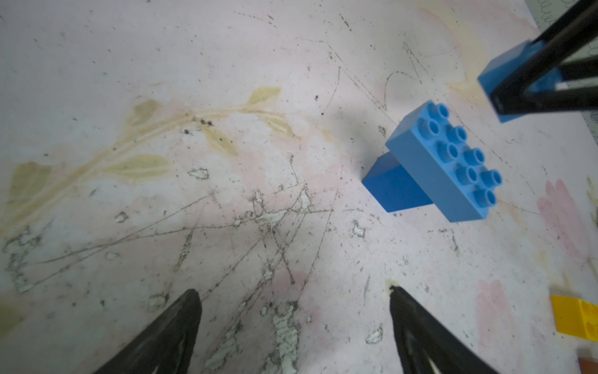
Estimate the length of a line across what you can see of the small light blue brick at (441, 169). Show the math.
Physical span ≈ 3.6 cm
Opposite edges: (420, 187), (469, 147)
Span in pixels = √((469 - 420)² + (187 - 147)²) = 63 px
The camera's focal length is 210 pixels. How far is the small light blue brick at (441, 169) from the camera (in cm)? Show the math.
Depth = focal length × physical span / span in pixels = 210 × 3.6 / 63 = 12.0 cm
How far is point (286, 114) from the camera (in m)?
0.154
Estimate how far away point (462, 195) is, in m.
0.114
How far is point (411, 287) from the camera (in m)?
0.155
